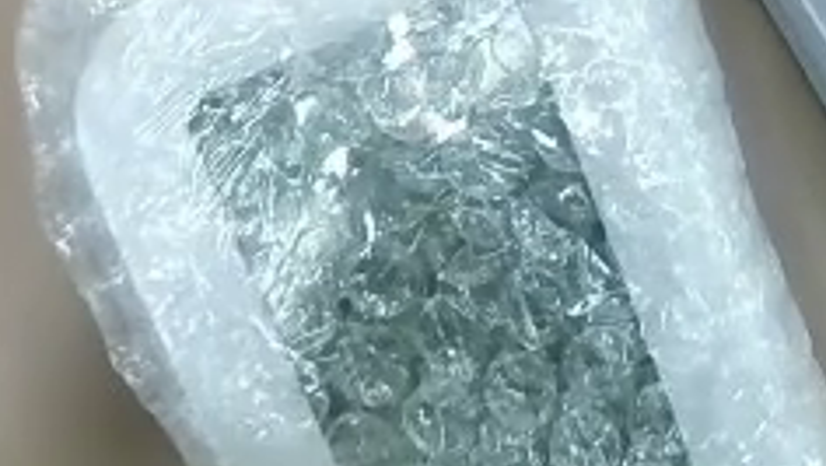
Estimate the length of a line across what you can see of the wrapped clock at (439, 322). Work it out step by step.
Real size: about 7.7 cm
Edge pixels: (160, 416), (754, 217)
Size in pixels = sqrt((754 - 160)^2 + (416 - 217)^2) = 626 px
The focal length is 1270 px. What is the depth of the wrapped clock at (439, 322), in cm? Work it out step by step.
Depth = focal length * real size / size in pixels = 1270 * 7.7 / 626 = 15.6 cm
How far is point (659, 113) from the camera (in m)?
0.146
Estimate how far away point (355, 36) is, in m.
0.143
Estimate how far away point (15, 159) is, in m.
0.195
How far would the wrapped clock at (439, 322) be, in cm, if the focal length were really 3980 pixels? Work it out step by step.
Depth = focal length * real size / size in pixels = 3980 * 7.7 / 626 = 49.0 cm
